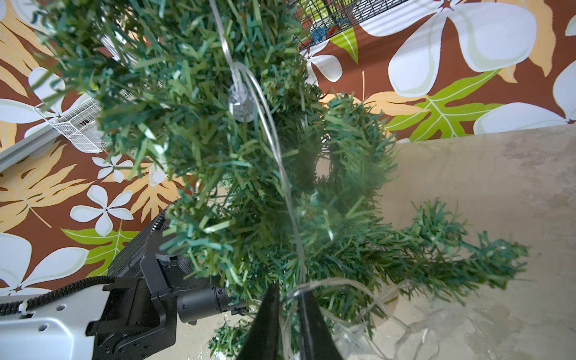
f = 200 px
Query: I need to know which of the point at (476, 162) and the point at (348, 123) is farther from the camera. Answer in JSON.
Result: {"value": "point at (476, 162)"}
Query: Out of the point at (454, 237) and the point at (128, 22), which one is the farther away? Answer in JSON.
Result: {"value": "point at (454, 237)"}
Query: Not the pixel distance, the real one: how far is the point at (123, 209) from the point at (348, 123), in millimeters? Answer in JSON.
Result: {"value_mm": 803}
Query: What is the distance between the camera and the point at (96, 190), in millimeters? Answer in JSON.
Result: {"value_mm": 615}
Query: Camera distance of the point at (518, 328), in millimeters? Answer in JSON.
Result: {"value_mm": 209}
Query: distance camera the point at (123, 209)
(in millimeters) Answer in JSON.
Result: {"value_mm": 666}
